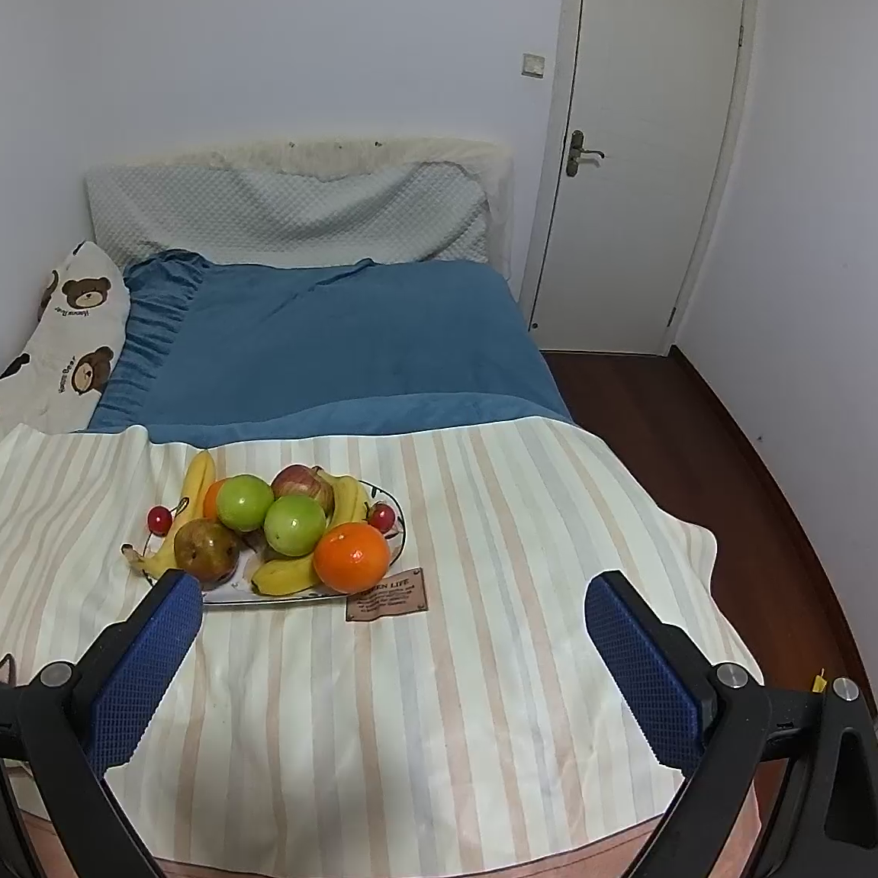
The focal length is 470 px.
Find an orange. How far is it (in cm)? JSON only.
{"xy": [350, 556], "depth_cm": 36.9}
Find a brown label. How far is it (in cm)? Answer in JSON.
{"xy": [401, 594], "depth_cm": 38.9}
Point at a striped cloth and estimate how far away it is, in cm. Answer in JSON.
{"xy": [469, 735], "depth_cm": 29.3}
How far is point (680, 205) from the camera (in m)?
1.439
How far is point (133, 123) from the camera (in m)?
1.141
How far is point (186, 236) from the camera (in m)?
1.401
